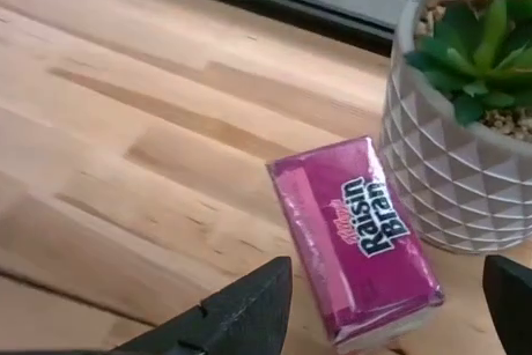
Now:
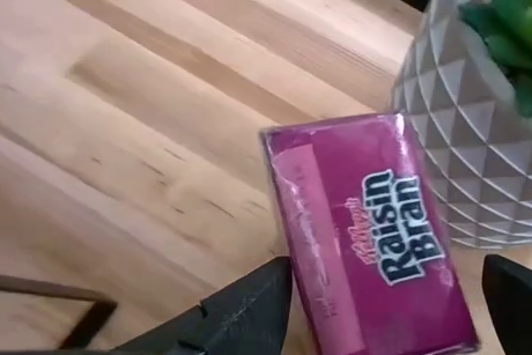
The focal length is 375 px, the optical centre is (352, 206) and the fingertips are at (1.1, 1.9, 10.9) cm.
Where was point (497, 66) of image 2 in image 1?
[440, 92]
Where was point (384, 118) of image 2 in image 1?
[357, 141]
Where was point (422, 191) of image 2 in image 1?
[389, 187]
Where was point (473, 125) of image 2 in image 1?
[434, 140]
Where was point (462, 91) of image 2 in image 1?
[418, 116]
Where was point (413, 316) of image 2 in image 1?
[387, 278]
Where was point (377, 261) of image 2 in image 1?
[357, 241]
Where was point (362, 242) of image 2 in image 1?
[345, 229]
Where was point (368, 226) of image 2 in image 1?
[348, 217]
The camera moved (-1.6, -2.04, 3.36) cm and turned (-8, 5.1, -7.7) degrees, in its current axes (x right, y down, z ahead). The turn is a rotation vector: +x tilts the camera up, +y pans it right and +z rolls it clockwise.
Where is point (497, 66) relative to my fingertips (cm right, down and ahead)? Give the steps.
Same point in image 1: (440, 92)
Lens distortion: small
With the camera's turn undone = (440, 92) rotated by (8, -5.1, 7.7) degrees = (427, 46)
Disparity in x = 427 - 497 = -70 px
Pixels from centre = 427 - 352 = 75 px
Depth = (focal length * move right - pixels from centre * move ahead) / disparity = (375 * (-1.6) - 75 * 3.36) / (-70) = (-600 - 252) / (-70) = -852 / (-70) = 12.2 cm
Right of the camera = (x - centre x) * depth / focal length = (497 - 352) * 12.2 / 375 = 4.7 cm
Down from the camera = (y - centre y) * depth / focal length = (66 - 206) * 12.2 / 375 = -4.6 cm
From the fingertips = (right, down, depth) - fingertips = (4.7, -4.6, 12.2) - (1.1, 1.9, 10.9) = (3.6, -6.5, 1.3) cm
Between the fingers? no
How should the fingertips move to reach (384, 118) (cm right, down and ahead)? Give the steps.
Same point in image 1: (357, 141)
Lens distortion: small
With the camera's turn undone = (357, 141) rotated by (8, -5.1, 7.7) degrees = (336, 84)
Disparity in x = 336 - 384 = -48 px
Pixels from centre = 336 - 352 = -16 px
Depth = (focal length * move right - pixels from centre * move ahead) / disparity = (375 * (-1.6) - (-16) * 3.36) / (-48) = (-600 - (-53.76)) / (-48) = -546.24 / (-48) = 11.4 cm
Right of the camera = (x - centre x) * depth / focal length = (384 - 352) * 11.4 / 375 = 1.0 cm
Down from the camera = (y - centre y) * depth / focal length = (118 - 206) * 11.4 / 375 = -2.7 cm
From the fingertips = (right, down, depth) - fingertips = (1.0, -2.7, 11.4) - (1.1, 1.9, 10.9) = (-0.1, -4.6, 0.5) cm
Between the fingers? no
